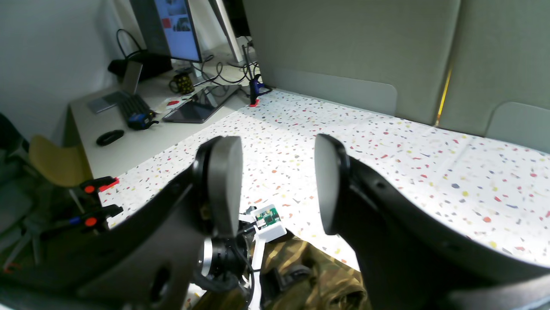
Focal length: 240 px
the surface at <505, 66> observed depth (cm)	44.2
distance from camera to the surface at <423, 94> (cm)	56.4
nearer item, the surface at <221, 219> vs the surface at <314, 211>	surface at <221, 219>
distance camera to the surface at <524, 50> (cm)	41.3
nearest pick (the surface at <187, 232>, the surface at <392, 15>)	surface at <187, 232>
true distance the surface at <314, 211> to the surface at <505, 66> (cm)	45.8
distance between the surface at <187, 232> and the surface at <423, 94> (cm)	64.2
